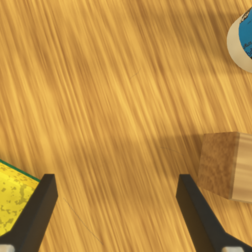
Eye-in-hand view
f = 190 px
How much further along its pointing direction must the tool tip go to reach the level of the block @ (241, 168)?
About 1.4 cm, forward only.

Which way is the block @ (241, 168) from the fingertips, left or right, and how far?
8.0 cm to the right, more or less.

